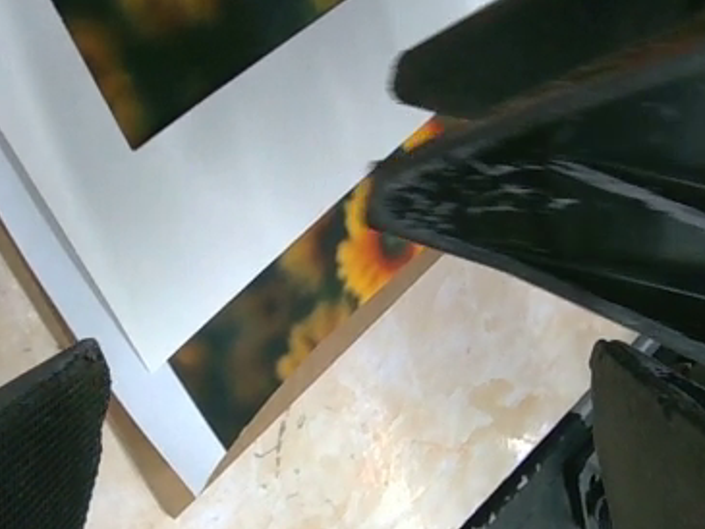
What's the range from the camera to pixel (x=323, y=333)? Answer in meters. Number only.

0.258

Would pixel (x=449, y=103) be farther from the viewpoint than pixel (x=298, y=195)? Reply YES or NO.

NO

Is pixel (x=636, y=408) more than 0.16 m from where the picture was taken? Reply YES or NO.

NO

